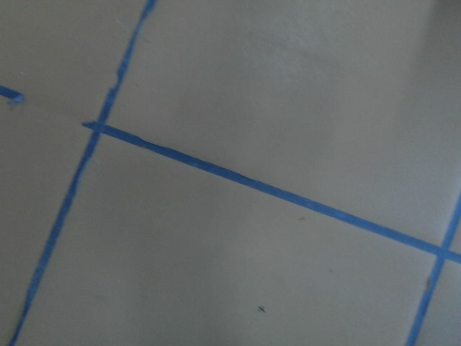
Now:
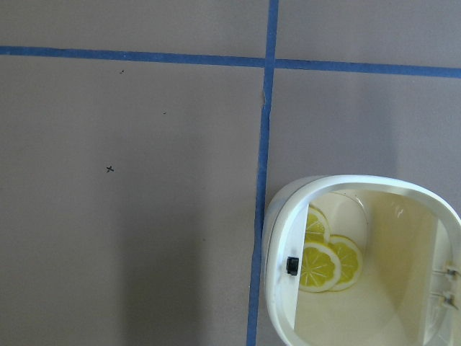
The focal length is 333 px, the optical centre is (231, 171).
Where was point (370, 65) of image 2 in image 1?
out of view
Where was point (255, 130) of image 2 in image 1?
[412, 313]
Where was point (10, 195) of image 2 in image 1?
[152, 307]
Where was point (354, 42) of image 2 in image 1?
out of view
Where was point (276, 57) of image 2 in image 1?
[450, 249]
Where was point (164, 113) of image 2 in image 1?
[330, 271]
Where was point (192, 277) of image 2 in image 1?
out of view
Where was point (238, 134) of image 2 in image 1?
[395, 312]
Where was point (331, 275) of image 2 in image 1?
out of view
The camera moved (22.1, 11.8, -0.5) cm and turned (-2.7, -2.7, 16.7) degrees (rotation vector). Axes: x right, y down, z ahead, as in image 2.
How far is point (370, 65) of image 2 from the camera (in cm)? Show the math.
Match in image 1: out of view, so can't triangulate
Depth ~ 35.7 cm
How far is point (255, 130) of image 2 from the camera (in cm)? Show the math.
Match in image 1: (412, 313)
Lens distortion: small
Corrected for the turn = (412, 313) rotated by (2.7, 2.7, -16.7) degrees = (462, 238)
Parallax in x = 462 - 255 = 207 px
Pixels from centre = 462 - 231 = 231 px
Depth = (focal length * move right - pixels from centre * move ahead) / parallax = (333 * 22.1 - 231 * (-0.5)) / 207 = (7359.3 - (-115.5)) / 207 = 7474.8 / 207 = 36.1 cm
